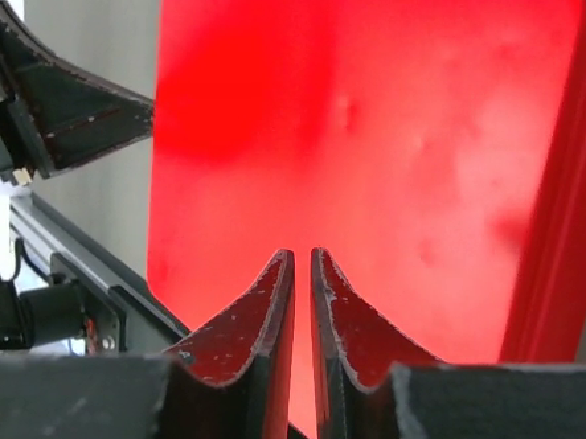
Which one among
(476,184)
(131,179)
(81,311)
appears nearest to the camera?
(476,184)

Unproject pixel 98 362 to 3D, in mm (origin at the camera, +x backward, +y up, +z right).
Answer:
(-35, -9, -13)

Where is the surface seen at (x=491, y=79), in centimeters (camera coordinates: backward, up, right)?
(-15.7, 4.4, 6.2)

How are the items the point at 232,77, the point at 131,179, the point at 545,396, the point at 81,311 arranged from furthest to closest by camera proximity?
1. the point at 81,311
2. the point at 131,179
3. the point at 232,77
4. the point at 545,396

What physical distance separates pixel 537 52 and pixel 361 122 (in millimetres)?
70

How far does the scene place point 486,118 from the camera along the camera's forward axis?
16.0 centimetres

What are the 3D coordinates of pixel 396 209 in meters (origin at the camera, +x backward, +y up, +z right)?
(-0.191, 0.004, 0.038)

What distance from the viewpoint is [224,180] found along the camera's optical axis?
27.2cm

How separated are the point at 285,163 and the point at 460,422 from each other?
0.21 metres

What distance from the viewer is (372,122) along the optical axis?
194mm

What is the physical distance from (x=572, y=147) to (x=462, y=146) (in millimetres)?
33

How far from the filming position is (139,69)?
0.47 metres

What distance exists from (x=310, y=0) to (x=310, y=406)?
17.7 cm

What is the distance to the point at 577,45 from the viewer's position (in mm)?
137

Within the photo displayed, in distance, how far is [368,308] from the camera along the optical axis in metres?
0.10

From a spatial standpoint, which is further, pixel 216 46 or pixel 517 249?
pixel 216 46

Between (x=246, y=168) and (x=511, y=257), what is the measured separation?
0.451ft

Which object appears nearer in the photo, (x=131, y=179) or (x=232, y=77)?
(x=232, y=77)

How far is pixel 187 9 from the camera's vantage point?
0.918 ft

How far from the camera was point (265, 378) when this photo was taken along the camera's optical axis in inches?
2.80

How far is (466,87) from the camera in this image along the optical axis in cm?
16.3

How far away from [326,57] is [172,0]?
5.12 inches

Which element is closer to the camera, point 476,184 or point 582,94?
point 582,94
